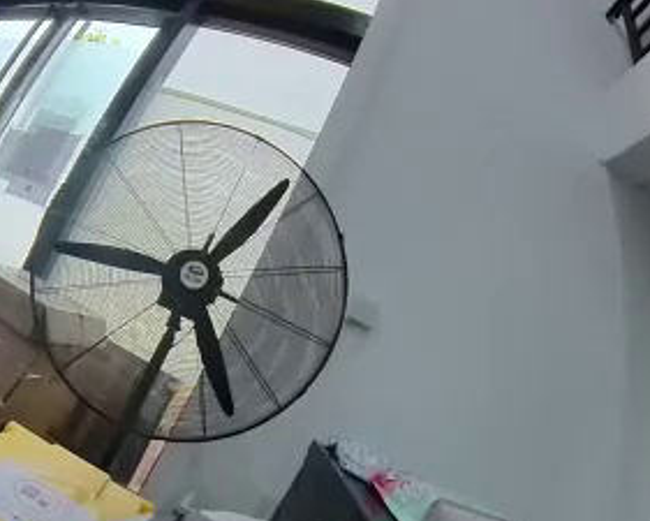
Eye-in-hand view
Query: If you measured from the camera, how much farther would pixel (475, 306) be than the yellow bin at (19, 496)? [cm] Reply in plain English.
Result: Pixel (475, 306) is more remote from the camera than the yellow bin at (19, 496) by 93.4 centimeters.
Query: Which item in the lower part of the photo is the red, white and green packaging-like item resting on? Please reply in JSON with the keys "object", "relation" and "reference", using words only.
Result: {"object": "red, white and green packaging-like item", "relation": "on", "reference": "dark grey box-like object"}
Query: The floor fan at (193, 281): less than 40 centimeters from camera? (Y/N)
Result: N
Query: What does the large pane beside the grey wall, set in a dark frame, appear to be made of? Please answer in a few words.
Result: Transparent glass
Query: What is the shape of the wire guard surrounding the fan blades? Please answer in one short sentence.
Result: The wire guard is circular.
